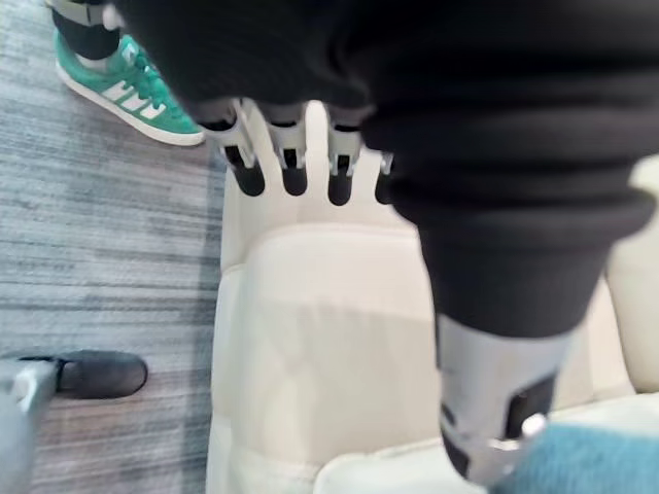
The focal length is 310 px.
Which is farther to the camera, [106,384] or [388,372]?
[106,384]

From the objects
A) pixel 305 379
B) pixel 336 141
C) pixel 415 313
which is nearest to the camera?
pixel 336 141

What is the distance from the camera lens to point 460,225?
65 mm

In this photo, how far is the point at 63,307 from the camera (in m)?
0.492

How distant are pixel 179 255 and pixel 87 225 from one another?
0.494 feet

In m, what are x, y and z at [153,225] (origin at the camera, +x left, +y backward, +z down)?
(0.341, -0.576, -0.056)

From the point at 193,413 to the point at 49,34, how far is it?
2.439 feet

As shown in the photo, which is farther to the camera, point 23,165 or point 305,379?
point 23,165

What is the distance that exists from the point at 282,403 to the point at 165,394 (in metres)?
0.368

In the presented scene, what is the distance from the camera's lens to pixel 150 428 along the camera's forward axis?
504 millimetres

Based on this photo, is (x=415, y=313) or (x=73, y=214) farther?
(x=73, y=214)

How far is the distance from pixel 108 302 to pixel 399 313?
1.606 feet

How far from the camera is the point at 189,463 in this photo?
516mm

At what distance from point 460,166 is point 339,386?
0.849ft

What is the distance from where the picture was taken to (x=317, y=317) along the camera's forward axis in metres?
0.291

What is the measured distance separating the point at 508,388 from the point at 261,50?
0.102 metres

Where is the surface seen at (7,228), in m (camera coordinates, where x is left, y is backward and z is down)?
(0.519, -0.482, -0.043)

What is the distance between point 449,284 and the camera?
7.7 cm

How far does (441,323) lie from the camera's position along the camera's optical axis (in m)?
0.088

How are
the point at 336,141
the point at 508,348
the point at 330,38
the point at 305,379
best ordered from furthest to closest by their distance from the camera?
1. the point at 305,379
2. the point at 336,141
3. the point at 508,348
4. the point at 330,38

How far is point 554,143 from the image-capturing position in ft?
0.177

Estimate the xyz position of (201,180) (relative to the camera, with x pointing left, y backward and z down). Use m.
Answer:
(0.279, -0.633, -0.154)

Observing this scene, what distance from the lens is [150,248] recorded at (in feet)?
1.858
